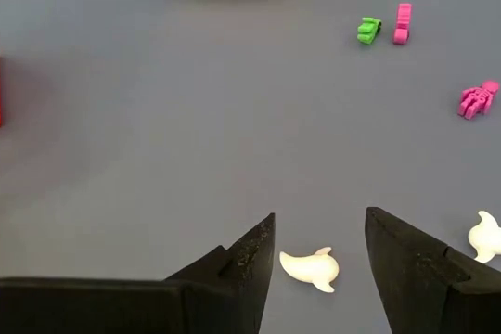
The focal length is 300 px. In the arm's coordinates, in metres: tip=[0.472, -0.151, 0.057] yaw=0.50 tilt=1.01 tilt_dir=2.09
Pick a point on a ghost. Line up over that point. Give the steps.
Ghost: at (310, 269)
Going straight down, the gripper lands at: (308, 269)
Offset right in the image ≈ 0.000 m
Offset up in the image ≈ 0.001 m
Image right, in the arm's axes = (cos(yaw), sin(yaw)) = (cos(0.50), sin(0.50)) = (0.878, 0.479)
Image up, in the arm's axes = (-sin(yaw), cos(yaw)) = (-0.479, 0.878)
Move = offset right × image right + offset up × image up = 0.000 × (0.878, 0.479) + 0.001 × (-0.479, 0.878) = (0.000, 0.001) m
Target = tip + move = (0.472, -0.151) + (0.000, 0.001) = (0.472, -0.150) m
Length of the move = √(0.000² + 0.001²) = 0.001 m
Lined up to begin with (within 0.02 m)? 0.001 < 0.02, so yes
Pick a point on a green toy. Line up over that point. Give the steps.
Green toy: at (368, 30)
Going straight down, the gripper lands at: (308, 269)
Offset right in the image ≈ 0.059 m
Offset up in the image ≈ 0.198 m
Image right, in the arm's axes = (cos(yaw), sin(yaw)) = (cos(0.50), sin(0.50)) = (0.878, 0.479)
Image up, in the arm's axes = (-sin(yaw), cos(yaw)) = (-0.479, 0.878)
Move = offset right × image right + offset up × image up = 0.059 × (0.878, 0.479) + 0.198 × (-0.479, 0.878) = (-0.043, 0.202) m
Target = tip + move = (0.472, -0.151) + (-0.043, 0.202) = (0.429, 0.051) m
Length of the move = √((-0.043)² + 0.202²) = 0.207 m
Lined up to begin with (within 0.02 m)? 0.207 ≥ 0.02, so no
